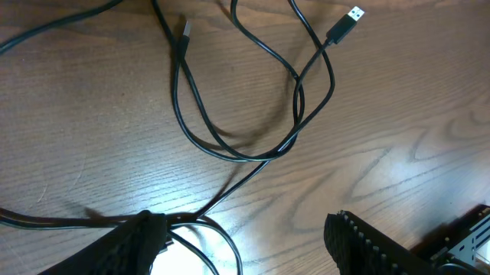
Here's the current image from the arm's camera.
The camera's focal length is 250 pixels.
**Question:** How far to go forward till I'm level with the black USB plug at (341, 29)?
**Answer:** Approx. 19.4 cm.

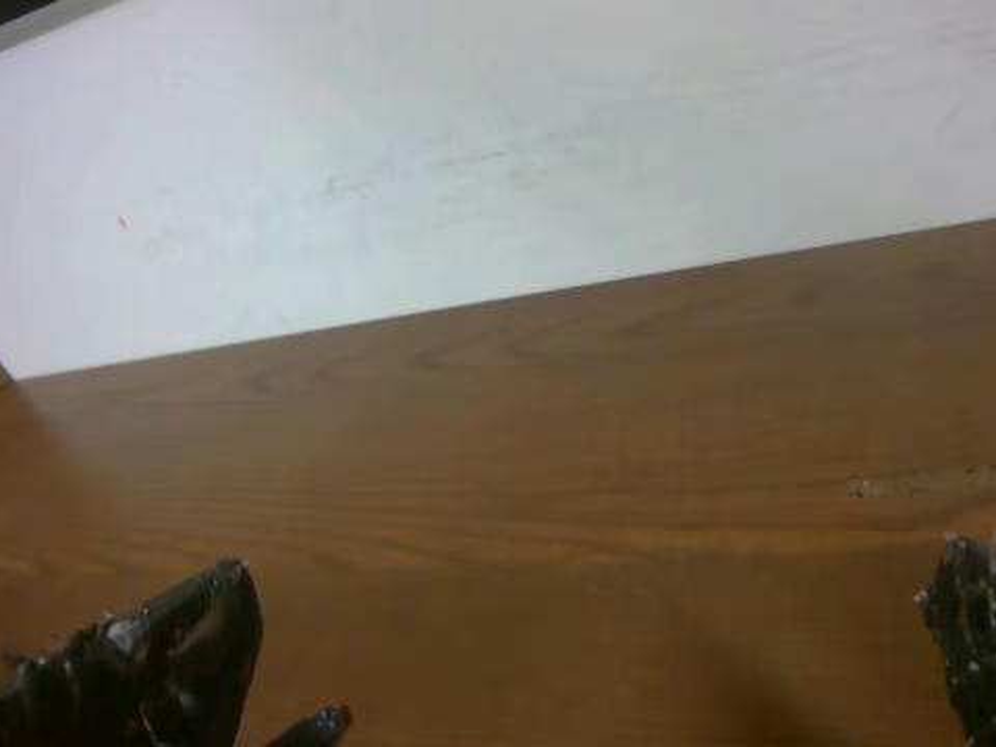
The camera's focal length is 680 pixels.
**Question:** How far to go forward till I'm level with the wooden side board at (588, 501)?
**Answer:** Approx. 23.7 cm.

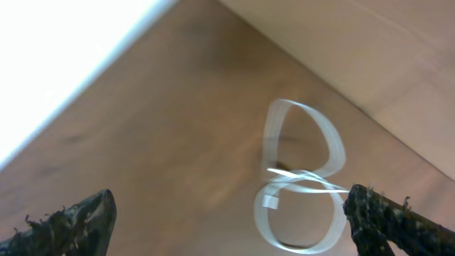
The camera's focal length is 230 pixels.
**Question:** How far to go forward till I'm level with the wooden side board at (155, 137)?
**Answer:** Approx. 28.6 cm.

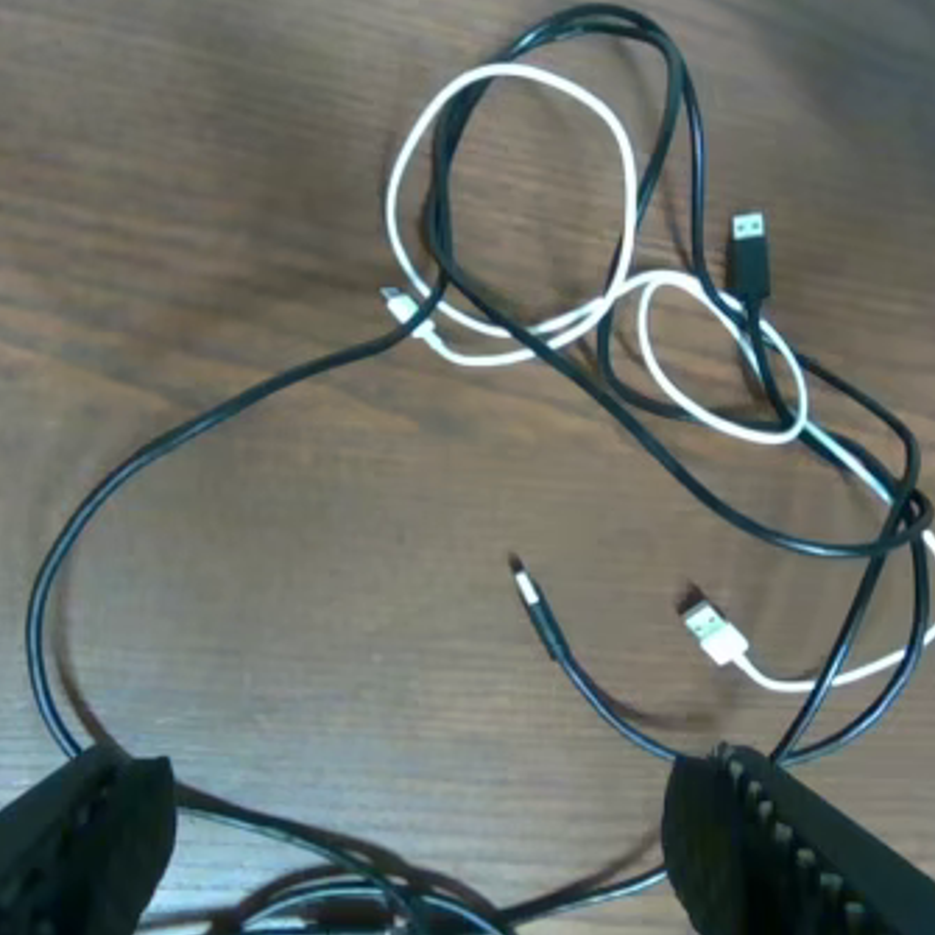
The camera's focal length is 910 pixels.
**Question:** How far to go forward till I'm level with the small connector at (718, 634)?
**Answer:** Approx. 22.4 cm.

